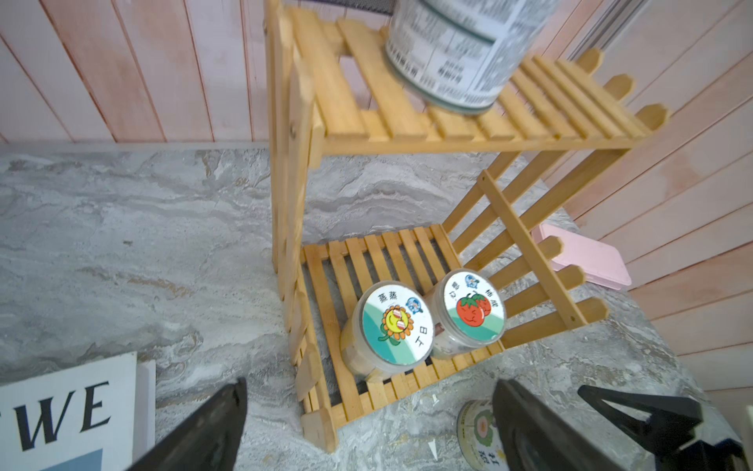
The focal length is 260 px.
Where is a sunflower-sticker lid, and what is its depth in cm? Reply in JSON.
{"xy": [398, 327], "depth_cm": 25.6}
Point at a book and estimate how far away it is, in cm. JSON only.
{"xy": [77, 416], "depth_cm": 21.4}
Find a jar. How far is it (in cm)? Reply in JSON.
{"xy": [466, 306], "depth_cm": 28.8}
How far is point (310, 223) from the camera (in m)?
0.413
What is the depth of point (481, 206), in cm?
54.7
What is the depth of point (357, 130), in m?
0.114
